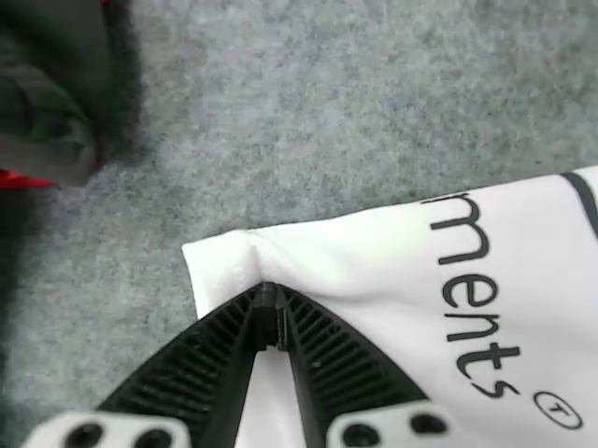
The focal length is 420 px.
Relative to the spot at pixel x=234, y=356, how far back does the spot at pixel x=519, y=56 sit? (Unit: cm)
Roughly 2.2cm.
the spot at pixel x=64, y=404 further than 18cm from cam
No.
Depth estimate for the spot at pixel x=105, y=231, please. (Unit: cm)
Roughly 12.8cm.
